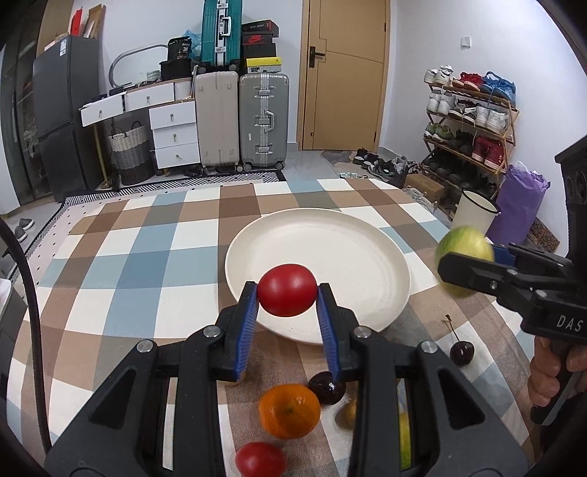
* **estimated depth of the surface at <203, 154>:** 1.65 meters
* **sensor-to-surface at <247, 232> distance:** 0.29 meters
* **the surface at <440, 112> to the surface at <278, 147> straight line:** 1.30 meters
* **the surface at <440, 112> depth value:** 1.18 meters
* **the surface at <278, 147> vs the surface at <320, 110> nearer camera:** the surface at <278, 147>
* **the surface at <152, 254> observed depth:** 0.28 meters
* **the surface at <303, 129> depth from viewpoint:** 2.22 meters
